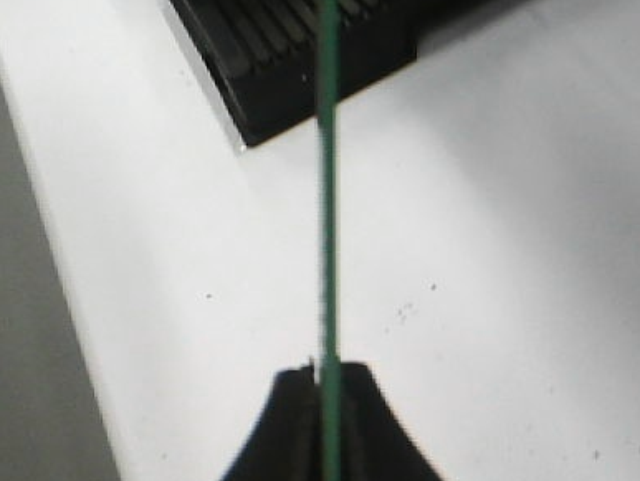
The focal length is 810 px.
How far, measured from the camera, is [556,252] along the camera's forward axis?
31.4 centimetres

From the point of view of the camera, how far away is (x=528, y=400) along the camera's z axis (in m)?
0.29

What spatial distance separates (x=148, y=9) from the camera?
473 mm

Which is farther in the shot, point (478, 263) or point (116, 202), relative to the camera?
point (116, 202)

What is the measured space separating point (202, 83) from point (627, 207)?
22.1 centimetres

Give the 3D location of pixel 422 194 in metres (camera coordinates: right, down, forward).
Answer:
(0.044, -0.020, 0.346)

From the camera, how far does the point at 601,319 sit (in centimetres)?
29.4

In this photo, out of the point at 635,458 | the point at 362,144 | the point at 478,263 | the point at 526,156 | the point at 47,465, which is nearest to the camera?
the point at 635,458

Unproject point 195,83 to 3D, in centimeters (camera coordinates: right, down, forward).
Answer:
(-6.5, -8.3, 42.4)

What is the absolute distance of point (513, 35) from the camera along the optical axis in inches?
15.00

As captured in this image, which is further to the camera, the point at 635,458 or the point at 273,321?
the point at 273,321

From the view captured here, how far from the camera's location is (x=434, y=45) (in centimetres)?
39.1

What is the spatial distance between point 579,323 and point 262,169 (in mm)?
159

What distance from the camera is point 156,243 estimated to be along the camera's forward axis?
0.37m

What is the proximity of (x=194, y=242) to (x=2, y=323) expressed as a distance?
0.95 metres

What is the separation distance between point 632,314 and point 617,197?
0.05 metres

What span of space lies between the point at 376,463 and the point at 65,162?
14.31 inches

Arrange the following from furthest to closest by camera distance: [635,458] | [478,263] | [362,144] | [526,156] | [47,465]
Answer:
[47,465] → [362,144] → [526,156] → [478,263] → [635,458]

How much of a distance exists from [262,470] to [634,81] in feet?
1.02

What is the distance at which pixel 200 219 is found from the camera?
37.2 centimetres

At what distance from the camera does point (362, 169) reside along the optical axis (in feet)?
1.19

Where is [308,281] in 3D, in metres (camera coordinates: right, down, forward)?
(-0.005, 0.017, 0.337)

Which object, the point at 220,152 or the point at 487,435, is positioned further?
the point at 220,152
